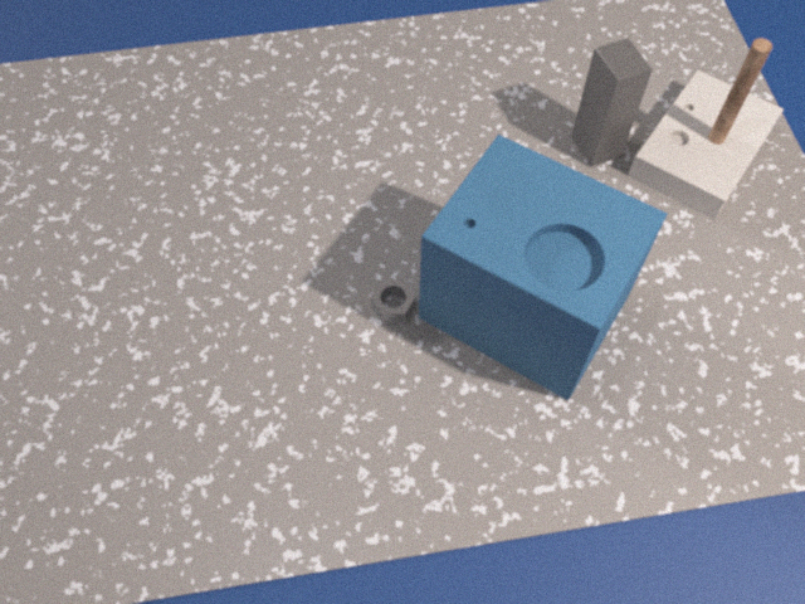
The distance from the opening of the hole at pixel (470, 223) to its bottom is 4 mm.
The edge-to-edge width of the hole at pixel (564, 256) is 33 mm.
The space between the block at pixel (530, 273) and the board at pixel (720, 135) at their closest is 69 mm.
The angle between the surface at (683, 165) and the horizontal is 0°.
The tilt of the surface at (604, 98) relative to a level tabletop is 90°.
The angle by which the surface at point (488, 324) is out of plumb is 0°.
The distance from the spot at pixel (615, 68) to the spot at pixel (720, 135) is 77 mm.
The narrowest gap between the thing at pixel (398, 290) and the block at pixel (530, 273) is 4 mm.
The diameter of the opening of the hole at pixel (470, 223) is 5 mm.
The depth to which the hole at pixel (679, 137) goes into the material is 4 mm.
